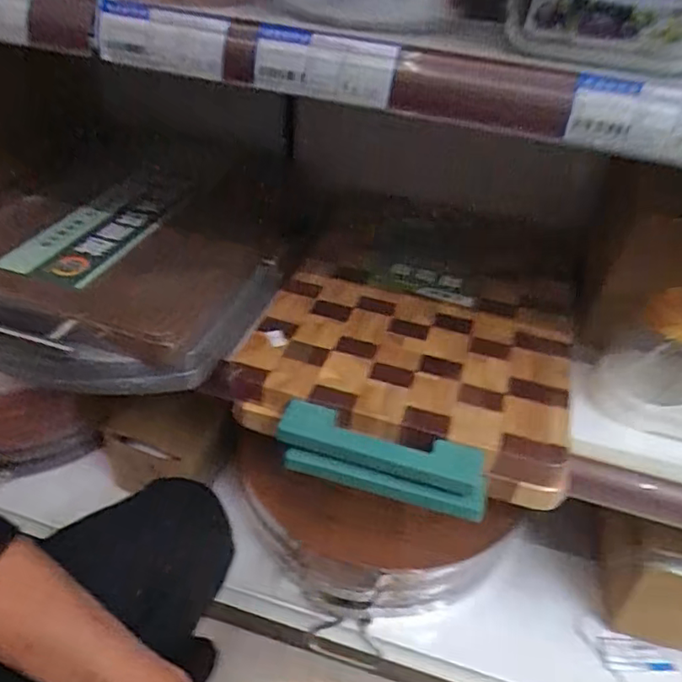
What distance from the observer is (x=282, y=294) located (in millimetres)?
577

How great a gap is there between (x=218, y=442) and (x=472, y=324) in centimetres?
37.1

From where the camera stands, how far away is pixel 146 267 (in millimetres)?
566

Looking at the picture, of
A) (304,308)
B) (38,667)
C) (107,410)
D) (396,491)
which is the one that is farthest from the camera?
(107,410)

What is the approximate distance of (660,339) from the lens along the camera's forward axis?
20.06 inches

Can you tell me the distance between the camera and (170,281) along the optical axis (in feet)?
1.840

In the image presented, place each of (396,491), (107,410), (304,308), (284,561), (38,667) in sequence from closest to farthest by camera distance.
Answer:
1. (38,667)
2. (396,491)
3. (304,308)
4. (284,561)
5. (107,410)

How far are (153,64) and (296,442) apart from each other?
0.289 m

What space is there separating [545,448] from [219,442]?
0.439 meters

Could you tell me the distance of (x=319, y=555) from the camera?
65.6 centimetres

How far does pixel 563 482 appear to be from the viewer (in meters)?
0.444

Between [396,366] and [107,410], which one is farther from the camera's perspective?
[107,410]

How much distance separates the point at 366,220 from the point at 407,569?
377 mm

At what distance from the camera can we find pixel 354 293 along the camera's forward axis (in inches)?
23.10

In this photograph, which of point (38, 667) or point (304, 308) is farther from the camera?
point (304, 308)

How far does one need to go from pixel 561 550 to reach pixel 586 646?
11.8cm

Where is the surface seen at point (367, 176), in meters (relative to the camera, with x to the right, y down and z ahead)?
(0.023, -0.139, 0.490)

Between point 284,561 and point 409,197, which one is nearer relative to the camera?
point 409,197

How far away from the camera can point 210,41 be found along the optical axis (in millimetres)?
383

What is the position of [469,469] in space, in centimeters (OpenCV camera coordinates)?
(9.5, 9.6, 42.8)

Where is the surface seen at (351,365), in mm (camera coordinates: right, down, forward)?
(9, 21, 502)

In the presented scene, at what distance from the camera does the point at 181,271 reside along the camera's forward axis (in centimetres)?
56.7

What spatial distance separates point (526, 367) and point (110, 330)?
36.3 cm
